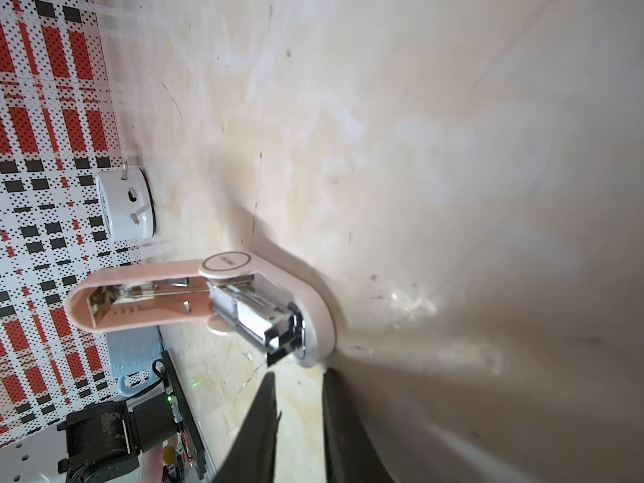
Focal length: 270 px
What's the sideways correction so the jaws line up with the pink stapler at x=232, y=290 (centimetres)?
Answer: 2.5cm to the left
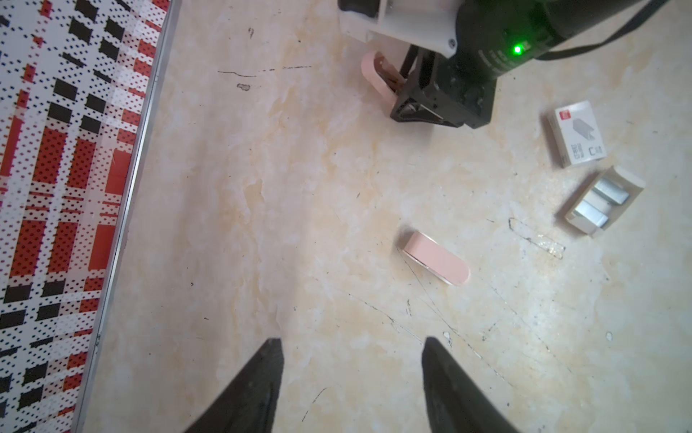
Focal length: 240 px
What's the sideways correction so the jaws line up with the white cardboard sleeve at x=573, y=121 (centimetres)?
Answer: 21.7cm to the right
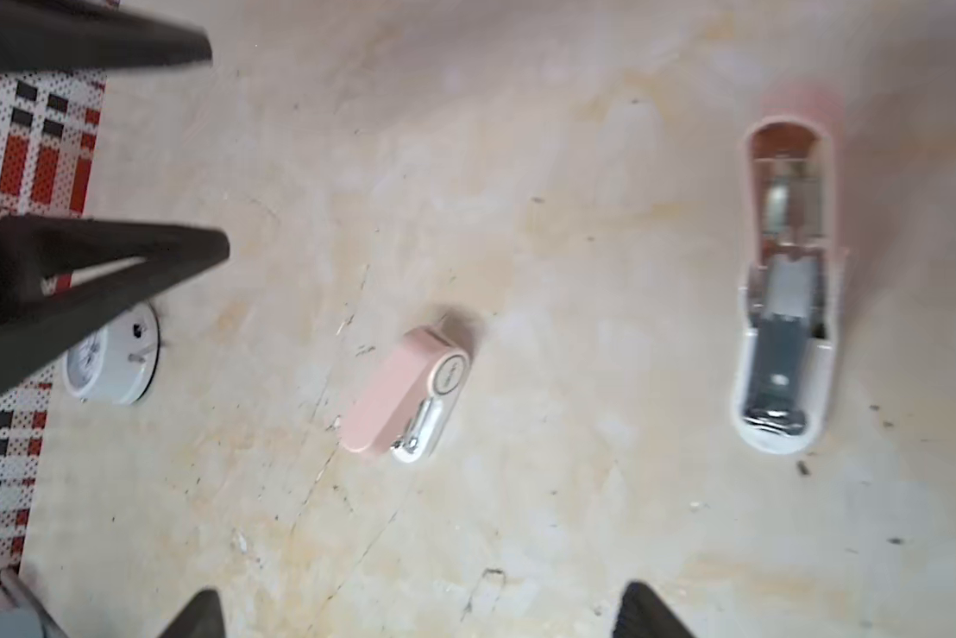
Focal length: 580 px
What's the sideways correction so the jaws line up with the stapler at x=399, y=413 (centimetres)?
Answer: 0.4cm to the left
